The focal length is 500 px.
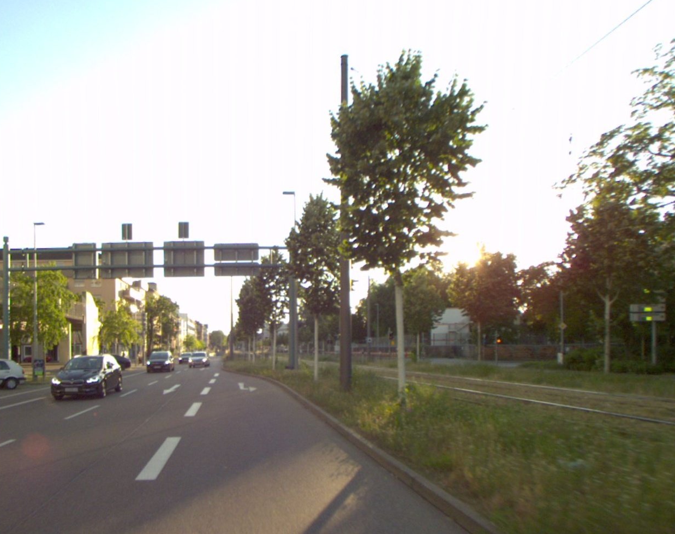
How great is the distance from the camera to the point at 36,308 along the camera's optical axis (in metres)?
24.0

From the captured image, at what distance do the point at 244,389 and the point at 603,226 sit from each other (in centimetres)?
1492

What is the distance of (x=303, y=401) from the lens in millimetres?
13968

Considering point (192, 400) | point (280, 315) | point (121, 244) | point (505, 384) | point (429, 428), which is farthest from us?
point (280, 315)

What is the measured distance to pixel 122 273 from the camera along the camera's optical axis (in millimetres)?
24766

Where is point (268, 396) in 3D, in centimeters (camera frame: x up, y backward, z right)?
(-438, -1652, -240)

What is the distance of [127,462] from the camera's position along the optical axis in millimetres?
6724

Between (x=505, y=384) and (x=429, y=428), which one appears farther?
(x=505, y=384)

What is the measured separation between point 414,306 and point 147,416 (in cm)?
3226

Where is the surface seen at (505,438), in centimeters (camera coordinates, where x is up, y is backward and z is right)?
(-248, -753, 231)

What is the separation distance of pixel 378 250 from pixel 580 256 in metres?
14.5

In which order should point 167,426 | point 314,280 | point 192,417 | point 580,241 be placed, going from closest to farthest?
point 167,426 < point 192,417 < point 314,280 < point 580,241

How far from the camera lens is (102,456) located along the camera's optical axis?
23.1 ft

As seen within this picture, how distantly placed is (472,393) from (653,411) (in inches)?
195

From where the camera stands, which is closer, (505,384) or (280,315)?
(505,384)

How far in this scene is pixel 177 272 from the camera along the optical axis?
25.3m

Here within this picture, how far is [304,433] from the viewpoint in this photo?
951cm

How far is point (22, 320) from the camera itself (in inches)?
972

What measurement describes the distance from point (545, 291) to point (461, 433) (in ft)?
131

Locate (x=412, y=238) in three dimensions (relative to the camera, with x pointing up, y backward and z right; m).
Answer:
(0.43, -9.14, 1.13)

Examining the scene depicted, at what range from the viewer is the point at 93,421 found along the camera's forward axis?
10.8 meters

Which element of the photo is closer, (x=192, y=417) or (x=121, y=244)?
(x=192, y=417)

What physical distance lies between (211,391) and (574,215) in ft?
51.3
